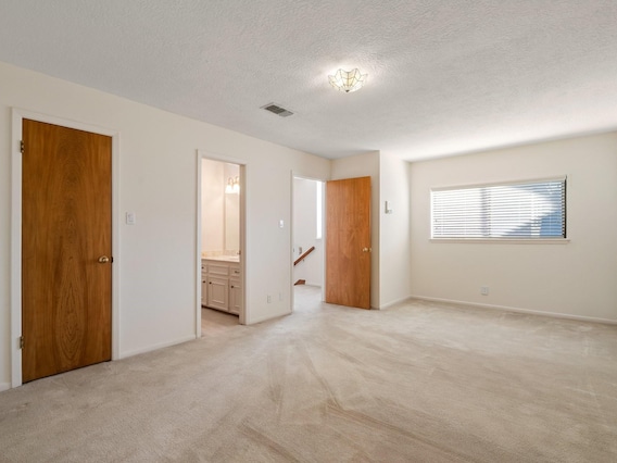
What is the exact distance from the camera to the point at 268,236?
4.61m

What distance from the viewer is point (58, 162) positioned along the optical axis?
281 cm

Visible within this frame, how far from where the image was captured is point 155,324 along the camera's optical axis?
134 inches

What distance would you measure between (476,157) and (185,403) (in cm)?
520

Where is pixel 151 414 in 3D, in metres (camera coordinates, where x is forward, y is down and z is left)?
(2.19, 1.20, 1.03)

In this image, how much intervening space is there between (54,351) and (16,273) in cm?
72

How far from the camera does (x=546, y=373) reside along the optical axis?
110 inches

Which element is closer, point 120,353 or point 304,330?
point 120,353

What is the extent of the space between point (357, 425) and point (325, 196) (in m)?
4.06

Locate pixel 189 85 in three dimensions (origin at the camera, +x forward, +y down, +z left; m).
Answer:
(2.88, -1.27, 1.03)

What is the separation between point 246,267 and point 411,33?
3157 mm

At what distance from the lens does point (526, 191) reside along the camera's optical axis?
16.0 ft

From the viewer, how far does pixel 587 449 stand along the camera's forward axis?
1.81m

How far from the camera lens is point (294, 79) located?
2.76m

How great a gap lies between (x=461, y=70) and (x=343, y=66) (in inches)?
36.4

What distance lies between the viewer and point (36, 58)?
97.0 inches

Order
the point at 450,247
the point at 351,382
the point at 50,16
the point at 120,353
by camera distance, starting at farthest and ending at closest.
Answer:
the point at 450,247
the point at 120,353
the point at 351,382
the point at 50,16

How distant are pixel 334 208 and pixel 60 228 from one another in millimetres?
3738

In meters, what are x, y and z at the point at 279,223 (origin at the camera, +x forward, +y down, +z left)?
(4.77, -0.12, 0.41)

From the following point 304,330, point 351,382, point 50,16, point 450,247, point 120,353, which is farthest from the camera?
point 450,247

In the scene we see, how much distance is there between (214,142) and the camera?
396cm

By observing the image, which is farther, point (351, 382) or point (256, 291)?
point (256, 291)

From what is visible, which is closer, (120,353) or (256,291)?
(120,353)
